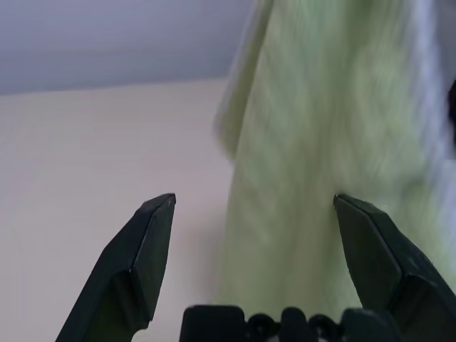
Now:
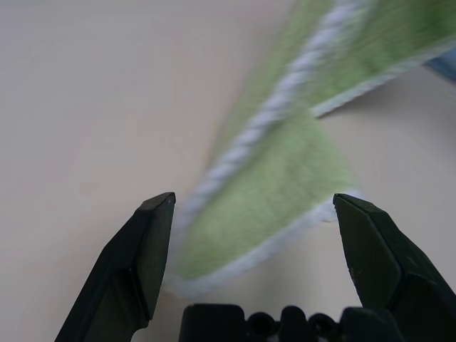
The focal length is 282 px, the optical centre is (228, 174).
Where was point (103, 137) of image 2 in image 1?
hidden
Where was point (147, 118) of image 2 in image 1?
hidden
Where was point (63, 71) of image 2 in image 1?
[77, 246]
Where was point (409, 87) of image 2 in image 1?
hidden
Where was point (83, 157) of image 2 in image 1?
hidden
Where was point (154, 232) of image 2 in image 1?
on the gripper
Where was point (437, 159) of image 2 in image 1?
hidden
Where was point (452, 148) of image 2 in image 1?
hidden
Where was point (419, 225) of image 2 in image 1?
out of view
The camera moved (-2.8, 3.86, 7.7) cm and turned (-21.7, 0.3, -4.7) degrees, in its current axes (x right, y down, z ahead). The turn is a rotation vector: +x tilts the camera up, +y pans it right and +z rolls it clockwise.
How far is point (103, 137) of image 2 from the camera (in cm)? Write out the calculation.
Match in image 1: hidden, so can't triangulate
Depth by eye: about 21.9 cm
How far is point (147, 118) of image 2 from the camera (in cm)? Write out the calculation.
Match in image 1: hidden, so can't triangulate
Depth by eye: about 23.7 cm
